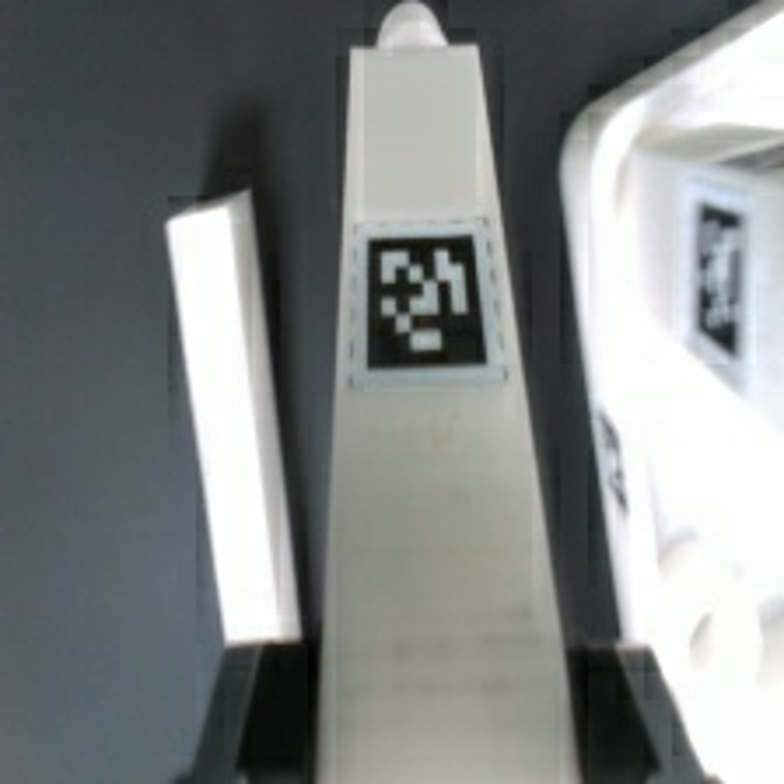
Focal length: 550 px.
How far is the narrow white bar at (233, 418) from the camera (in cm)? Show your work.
Actual span ≈ 3.0 cm
Edges: (193, 424), (273, 414)
Span in pixels = √((273 − 193)² + (424 − 414)²) = 81 px
Depth = focal length × actual span / span in pixels = 550 × 3.0 / 81 = 20.4 cm
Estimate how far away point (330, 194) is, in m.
0.215
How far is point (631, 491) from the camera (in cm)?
20.4
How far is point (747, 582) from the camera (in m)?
0.240
